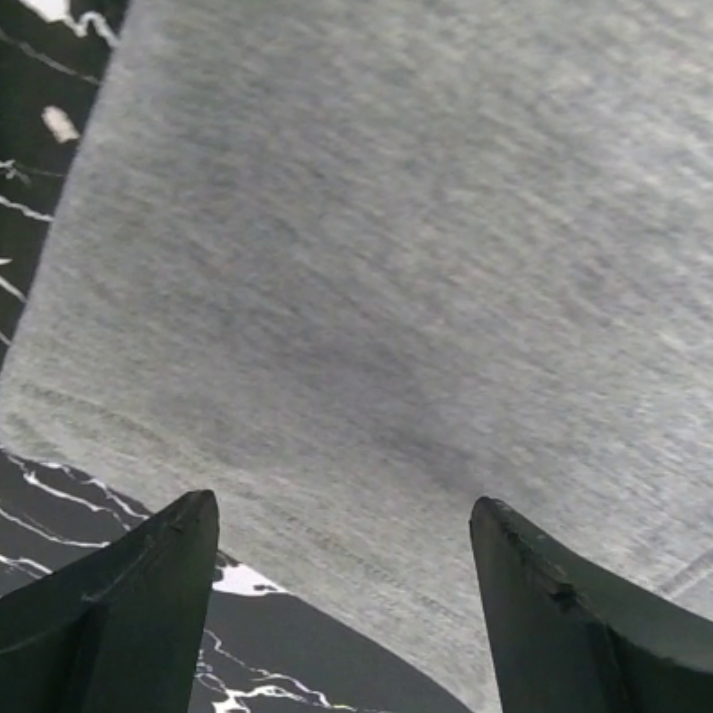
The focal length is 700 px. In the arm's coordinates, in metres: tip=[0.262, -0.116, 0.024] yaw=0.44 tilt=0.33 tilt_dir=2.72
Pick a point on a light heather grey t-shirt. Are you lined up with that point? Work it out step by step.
Light heather grey t-shirt: at (406, 252)
Where the gripper would land: (361, 470)
Offset right in the image ≈ 0.008 m
Offset up in the image ≈ 0.054 m
Image right, in the arm's axes = (cos(yaw), sin(yaw)) = (cos(0.44), sin(0.44)) = (0.905, 0.426)
Image up, in the arm's axes = (-sin(yaw), cos(yaw)) = (-0.426, 0.905)
Move = offset right · image right + offset up · image up = 0.008 · (0.905, 0.426) + 0.054 · (-0.426, 0.905) = (-0.016, 0.052) m
New position = tip + move = (0.262, -0.116) + (-0.016, 0.052) = (0.246, -0.064) m
Distance to move = √((-0.016)² + 0.052²) = 0.054 m
Lined up (within 0.02 m)? 0.054 ≥ 0.02, so no
